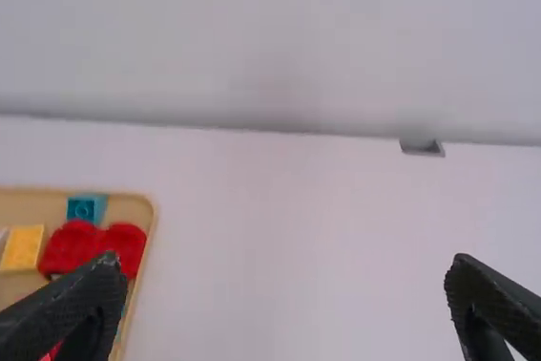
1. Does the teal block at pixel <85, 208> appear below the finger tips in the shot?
No.
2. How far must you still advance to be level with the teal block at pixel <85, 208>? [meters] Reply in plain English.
Depth-wise, along the approach, the teal block at pixel <85, 208> lies in front of the fingers by 0.265 meters.
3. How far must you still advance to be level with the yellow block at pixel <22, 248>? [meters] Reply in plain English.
Depth-wise, along the approach, the yellow block at pixel <22, 248> lies in front of the fingers by 0.219 meters.
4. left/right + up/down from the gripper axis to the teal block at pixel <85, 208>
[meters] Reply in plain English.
Aligning the claw with the teal block at pixel <85, 208> in the end effector's frame takes 0.219 meters left and 0.177 meters down.
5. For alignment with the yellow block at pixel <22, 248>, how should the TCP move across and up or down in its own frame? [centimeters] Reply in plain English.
Aligning the claw with the yellow block at pixel <22, 248> in gripper coordinates takes 26.6 centimeters left and 19.3 centimeters down.
